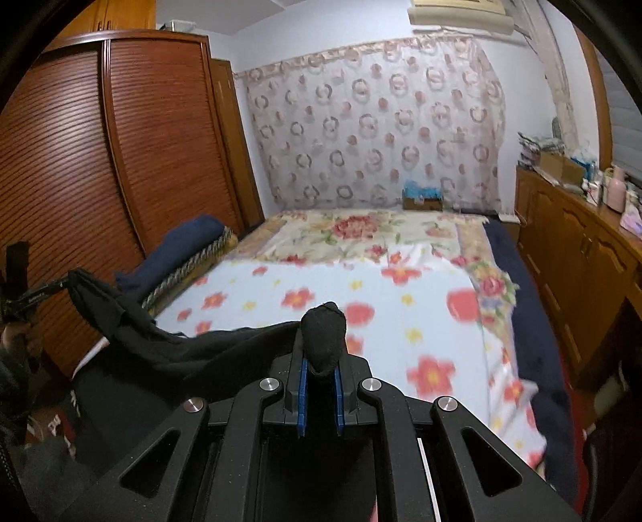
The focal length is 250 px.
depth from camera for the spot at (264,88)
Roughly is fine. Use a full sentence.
The estimated depth of the spot at (264,88) from the camera is 181 cm.
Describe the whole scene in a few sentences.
This is a bedroom seen past the dark jaws of a gripper, with dark cloth lying close to the camera. A bed with floral covers fills the middle, with a large reddish-brown wooden wardrobe on the left and wooden cabinets along the right. A patterned curtain hangs on the far wall, below a white air conditioner.
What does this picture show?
It shows a bedroom with a flower-patterned bed between wooden furniture, viewed from behind a black gripper.
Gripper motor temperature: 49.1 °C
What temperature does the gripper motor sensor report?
The gripper motor temperature is 49.1 °C.
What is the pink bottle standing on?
The pink bottle is on top of the wooden cabinet on the right.
